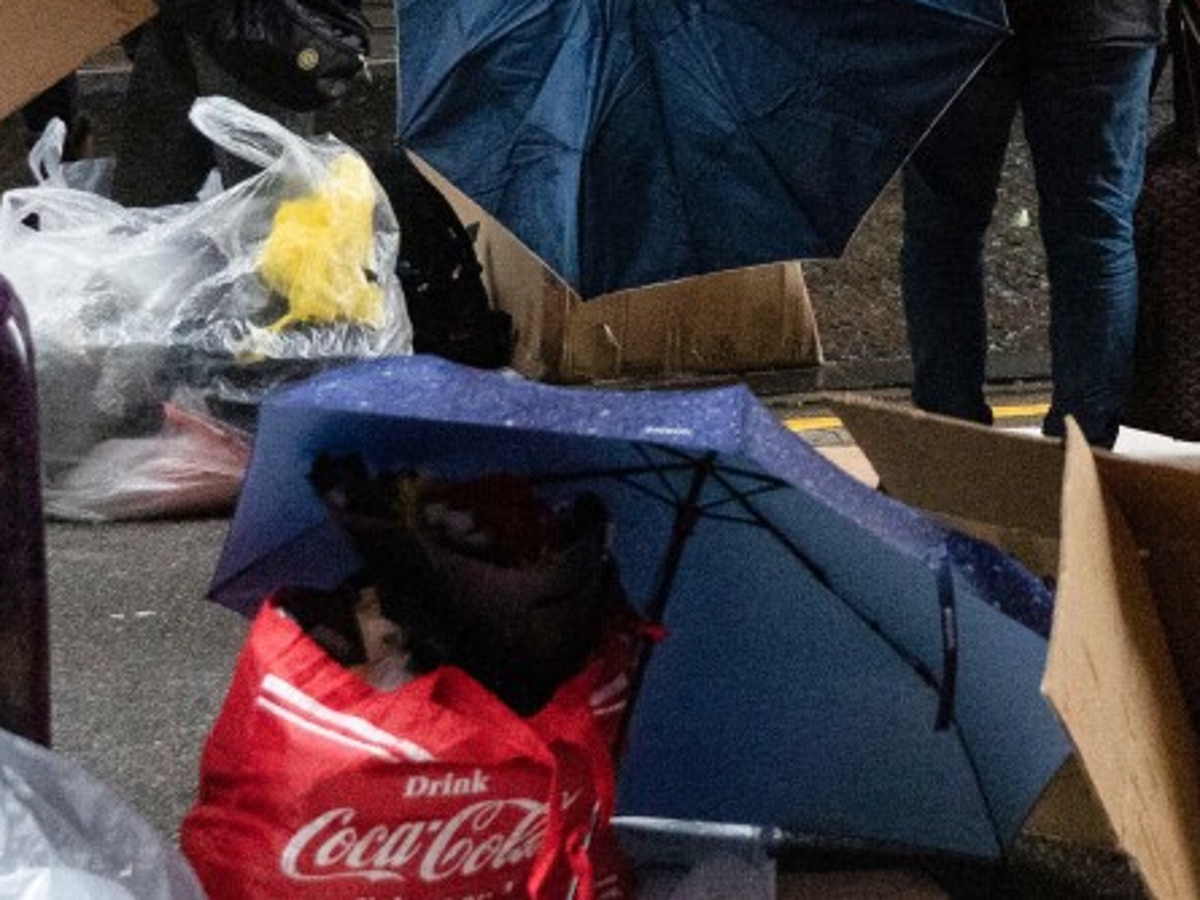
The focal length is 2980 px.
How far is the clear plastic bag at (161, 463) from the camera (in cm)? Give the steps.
Opposite edges: (46, 489), (244, 479)
Real size ≈ 34.2 cm
Size in pixels = √((244 - 46)² + (489 - 479)²) = 198 px
Depth = focal length × real size / size in pixels = 2980 × 34.2 / 198 = 514.7 cm
